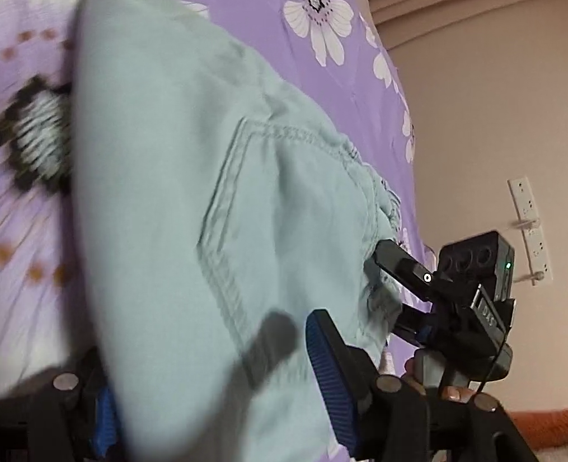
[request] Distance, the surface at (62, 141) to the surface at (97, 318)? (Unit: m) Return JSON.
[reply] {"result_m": 0.061}
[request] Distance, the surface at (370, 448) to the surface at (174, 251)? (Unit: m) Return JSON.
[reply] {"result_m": 0.076}
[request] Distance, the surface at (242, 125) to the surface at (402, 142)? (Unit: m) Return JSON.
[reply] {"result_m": 0.765}
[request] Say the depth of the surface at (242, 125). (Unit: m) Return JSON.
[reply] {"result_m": 0.130}
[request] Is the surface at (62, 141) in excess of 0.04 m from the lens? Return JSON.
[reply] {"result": true}
